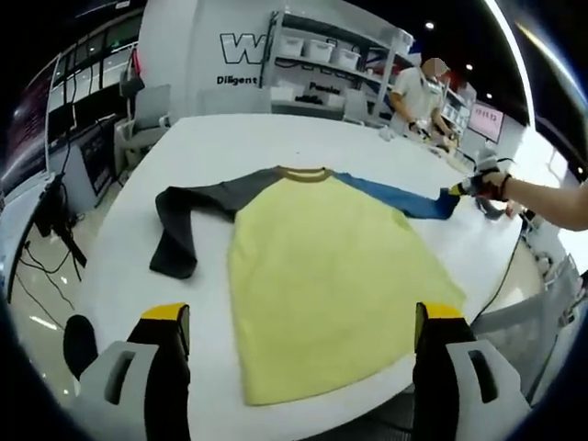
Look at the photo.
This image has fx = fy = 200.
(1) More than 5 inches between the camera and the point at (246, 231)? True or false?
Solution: true
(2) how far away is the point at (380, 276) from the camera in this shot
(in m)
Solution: 0.261
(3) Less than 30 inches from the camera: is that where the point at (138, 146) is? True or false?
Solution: false
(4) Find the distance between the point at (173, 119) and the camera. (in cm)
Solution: 186.6
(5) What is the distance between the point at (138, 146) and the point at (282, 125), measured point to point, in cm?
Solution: 147.8
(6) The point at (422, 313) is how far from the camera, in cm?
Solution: 8.1
